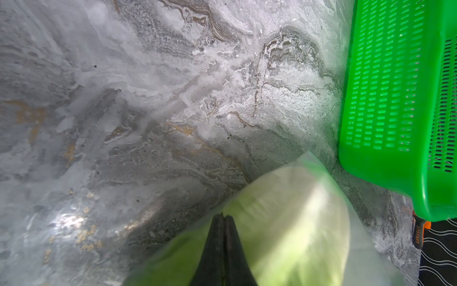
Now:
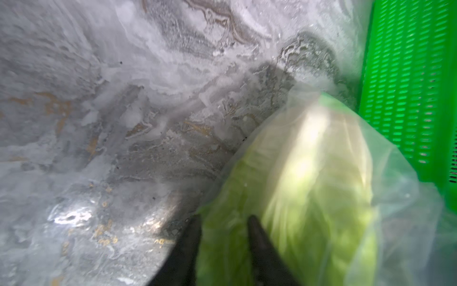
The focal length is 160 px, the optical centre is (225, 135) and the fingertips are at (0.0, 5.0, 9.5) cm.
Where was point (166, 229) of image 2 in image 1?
[152, 231]
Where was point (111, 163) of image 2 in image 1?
[91, 168]
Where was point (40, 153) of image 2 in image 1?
[13, 162]
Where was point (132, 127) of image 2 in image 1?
[111, 131]
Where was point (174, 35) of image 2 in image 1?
[150, 35]
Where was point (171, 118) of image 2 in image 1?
[151, 120]
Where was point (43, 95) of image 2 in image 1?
[13, 104]
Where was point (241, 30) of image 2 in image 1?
[221, 27]
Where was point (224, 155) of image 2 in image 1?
[209, 154]
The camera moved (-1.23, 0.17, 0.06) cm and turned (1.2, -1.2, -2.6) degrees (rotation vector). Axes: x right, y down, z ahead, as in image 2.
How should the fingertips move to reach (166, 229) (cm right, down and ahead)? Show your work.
In image 1: (152, 231)
Lens distortion: small
Without the rotation = (152, 231) rotated by (-1.2, 1.2, 2.6) degrees = (151, 231)
Parallax in x = 151 - 166 = -15 px
Pixels from centre = 151 - 225 = -74 px
Depth = (focal length * move right - pixels from centre * move ahead) / parallax = (160 * (-1.23) - (-74) * 0.06) / (-15) = (-196.8 - (-4.44)) / (-15) = -192.36 / (-15) = 12.8 cm
Right of the camera ≈ -4.7 cm
Down from the camera ≈ 7.0 cm
Offset = (right, down, depth) - fingertips = (-4.7, 7.0, 12.8) - (0.0, 5.0, 9.5) = (-4.7, 2.0, 3.3) cm
Would closing now pinch that exact spot? no
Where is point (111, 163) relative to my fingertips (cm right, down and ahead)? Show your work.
In image 1: (91, 168)
Lens distortion: small
Without the rotation = (91, 168) rotated by (-1.2, 1.2, 2.6) degrees = (95, 165)
Parallax in x = 95 - 111 = -16 px
Pixels from centre = 95 - 225 = -130 px
Depth = (focal length * move right - pixels from centre * move ahead) / parallax = (160 * (-1.23) - (-130) * 0.06) / (-16) = (-196.8 - (-7.8)) / (-16) = -189 / (-16) = 11.8 cm
Right of the camera ≈ -8.4 cm
Down from the camera ≈ 1.9 cm
Offset = (right, down, depth) - fingertips = (-8.4, 1.9, 11.8) - (0.0, 5.0, 9.5) = (-8.4, -3.1, 2.3) cm
Would closing now pinch that exact spot? no
